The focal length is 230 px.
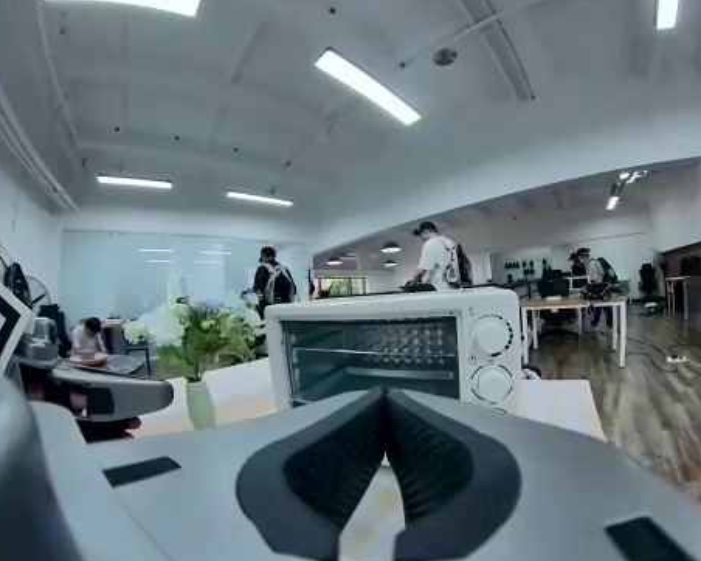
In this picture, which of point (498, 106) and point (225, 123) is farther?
point (225, 123)

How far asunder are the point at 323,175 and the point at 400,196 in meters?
2.171

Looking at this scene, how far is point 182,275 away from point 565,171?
657.2 centimetres

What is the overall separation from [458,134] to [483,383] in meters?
3.905

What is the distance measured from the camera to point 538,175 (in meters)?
2.265

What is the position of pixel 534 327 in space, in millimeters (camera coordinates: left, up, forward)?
(-2826, -765, 2956)

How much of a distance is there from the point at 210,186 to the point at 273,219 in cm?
162.0

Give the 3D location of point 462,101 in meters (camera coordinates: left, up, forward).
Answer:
(-1.579, 2.673, 2.695)

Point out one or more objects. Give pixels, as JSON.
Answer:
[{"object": "empty cavity shows", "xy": [380, 346]}]

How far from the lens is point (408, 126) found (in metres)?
3.457

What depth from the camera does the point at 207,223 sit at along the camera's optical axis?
4700 mm

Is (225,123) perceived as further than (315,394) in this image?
Yes

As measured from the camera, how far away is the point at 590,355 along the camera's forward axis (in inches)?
78.72

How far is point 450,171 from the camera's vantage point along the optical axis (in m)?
3.174

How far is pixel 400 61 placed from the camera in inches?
86.70

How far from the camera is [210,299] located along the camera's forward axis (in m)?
0.442

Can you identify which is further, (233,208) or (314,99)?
(233,208)

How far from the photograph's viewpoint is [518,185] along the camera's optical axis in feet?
8.122
